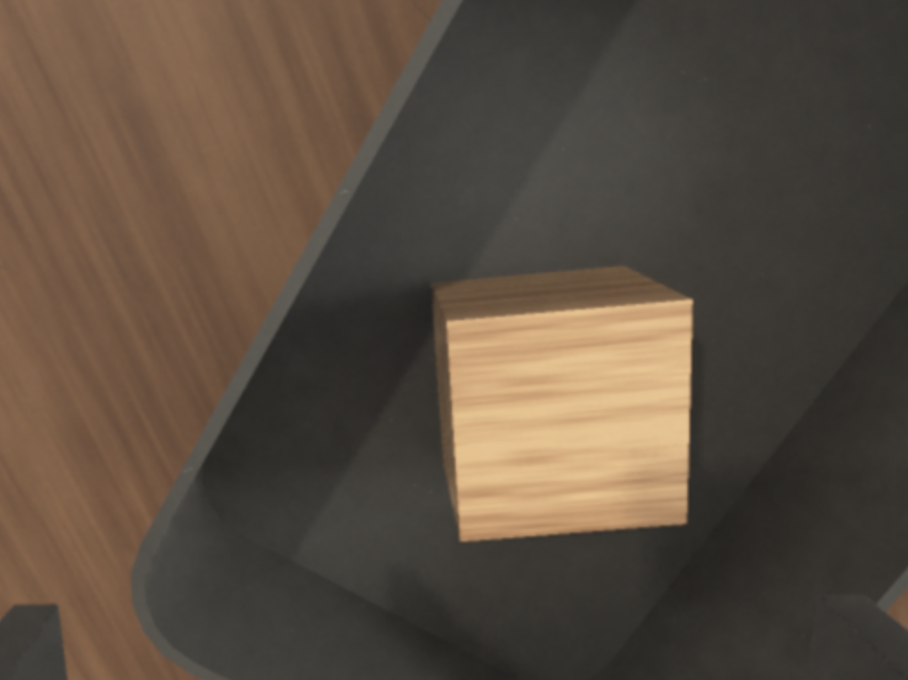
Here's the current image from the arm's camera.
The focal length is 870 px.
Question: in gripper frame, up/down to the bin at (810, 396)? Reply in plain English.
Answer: You need 0.2 centimeters up.

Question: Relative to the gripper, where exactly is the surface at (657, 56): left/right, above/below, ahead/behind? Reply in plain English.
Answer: Travel 6.7 centimeters right, 9.4 centimeters up and 13.7 centimeters forward.

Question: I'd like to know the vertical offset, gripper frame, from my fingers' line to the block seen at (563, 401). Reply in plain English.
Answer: Should be 1.5 centimeters up.

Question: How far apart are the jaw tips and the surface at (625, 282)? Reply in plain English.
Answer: The surface at (625, 282) is 13.1 centimeters away.

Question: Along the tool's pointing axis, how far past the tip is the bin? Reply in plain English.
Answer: About 13.8 centimeters along the axis.

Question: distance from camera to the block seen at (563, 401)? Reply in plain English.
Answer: It's roughly 20.0 centimeters from the lens.

